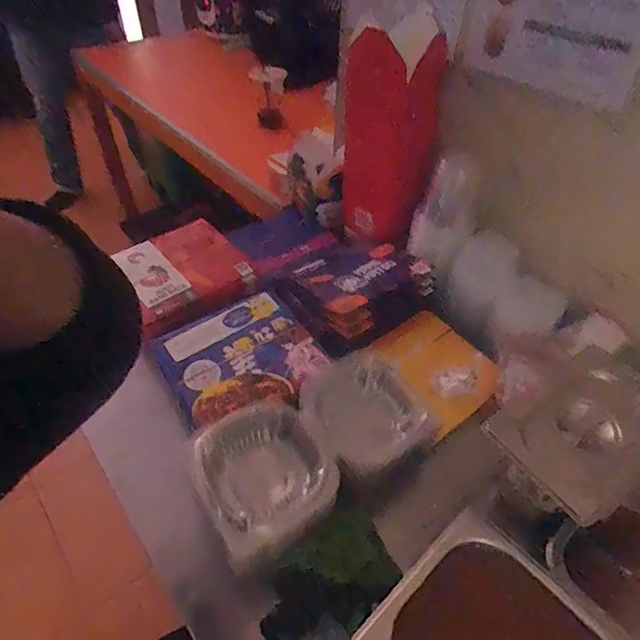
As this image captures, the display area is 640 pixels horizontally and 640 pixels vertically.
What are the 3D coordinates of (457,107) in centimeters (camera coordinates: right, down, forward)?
(18.4, -28.4, 61.1)

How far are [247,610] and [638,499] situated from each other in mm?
424

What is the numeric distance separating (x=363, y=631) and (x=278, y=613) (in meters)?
0.112

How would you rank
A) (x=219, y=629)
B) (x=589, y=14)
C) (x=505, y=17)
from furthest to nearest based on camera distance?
(x=505, y=17) > (x=589, y=14) > (x=219, y=629)

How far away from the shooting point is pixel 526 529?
1.495ft

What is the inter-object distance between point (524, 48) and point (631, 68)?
0.392ft

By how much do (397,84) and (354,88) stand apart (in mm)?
58

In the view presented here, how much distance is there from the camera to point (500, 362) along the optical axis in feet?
1.933

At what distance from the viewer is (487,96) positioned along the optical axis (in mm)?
581

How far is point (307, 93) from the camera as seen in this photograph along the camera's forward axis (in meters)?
1.184

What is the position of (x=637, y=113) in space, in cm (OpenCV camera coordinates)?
(34.2, -22.3, 49.2)

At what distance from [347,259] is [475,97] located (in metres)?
0.274

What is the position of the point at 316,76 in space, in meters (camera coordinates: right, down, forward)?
(-0.008, -0.607, 1.136)

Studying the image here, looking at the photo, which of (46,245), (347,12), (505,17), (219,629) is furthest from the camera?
(347,12)

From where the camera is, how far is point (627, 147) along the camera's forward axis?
20.24 inches

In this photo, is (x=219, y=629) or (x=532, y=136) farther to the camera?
(x=532, y=136)

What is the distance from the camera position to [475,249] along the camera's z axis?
25.31 inches

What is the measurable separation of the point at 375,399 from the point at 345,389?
0.039 metres

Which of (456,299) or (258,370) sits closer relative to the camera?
(258,370)

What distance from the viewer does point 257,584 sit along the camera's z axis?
443 mm

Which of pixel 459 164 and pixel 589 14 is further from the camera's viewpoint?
pixel 459 164

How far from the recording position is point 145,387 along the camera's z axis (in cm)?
52.9

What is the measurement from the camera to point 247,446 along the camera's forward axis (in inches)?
18.86
